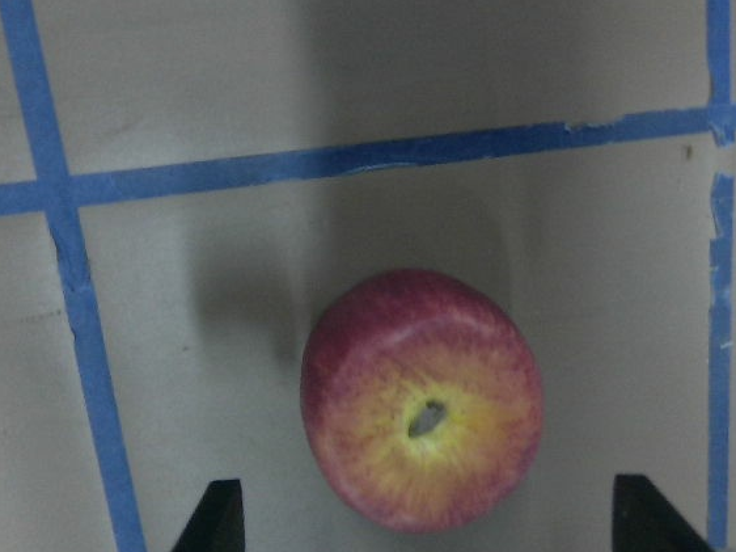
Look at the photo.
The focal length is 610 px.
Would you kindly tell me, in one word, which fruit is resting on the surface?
Apple
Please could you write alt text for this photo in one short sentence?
A red and yellow apple sits on a pale surface marked with blue tape.
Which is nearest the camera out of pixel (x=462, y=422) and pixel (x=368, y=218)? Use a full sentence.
Measured from the camera, the closer of pixel (x=462, y=422) and pixel (x=368, y=218) is pixel (x=462, y=422).
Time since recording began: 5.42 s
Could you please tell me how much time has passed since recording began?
5.42 s
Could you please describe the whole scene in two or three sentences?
A red apple with a yellow patch around its stem hollow rests on a pale, greyish surface. Strips of blue tape cross the surface to form a grid, and soft shadows fall near the fruit. Two dark gripper tips are visible at the bottom edge of the photo.
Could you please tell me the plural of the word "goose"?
Geese
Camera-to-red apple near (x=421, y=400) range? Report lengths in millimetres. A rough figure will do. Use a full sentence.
Along the camera's viewing axis, the red apple near (x=421, y=400) is 169 mm out.
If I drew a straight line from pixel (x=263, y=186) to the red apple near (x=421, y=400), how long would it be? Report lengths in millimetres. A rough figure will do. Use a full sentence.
The segment joining pixel (x=263, y=186) and the red apple near (x=421, y=400) has a length of 88 mm.
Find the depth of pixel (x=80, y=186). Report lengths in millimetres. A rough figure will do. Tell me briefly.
Pixel (x=80, y=186) lies at roughly 195 mm from the camera.
